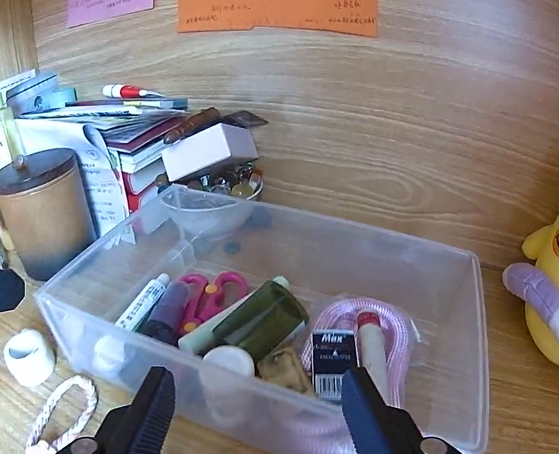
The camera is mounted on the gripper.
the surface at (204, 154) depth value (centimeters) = 33.4
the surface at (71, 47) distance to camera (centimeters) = 40.3
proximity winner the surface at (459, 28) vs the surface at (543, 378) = surface at (543, 378)
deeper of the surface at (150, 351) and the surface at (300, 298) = surface at (300, 298)
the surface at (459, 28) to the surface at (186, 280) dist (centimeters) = 33.2
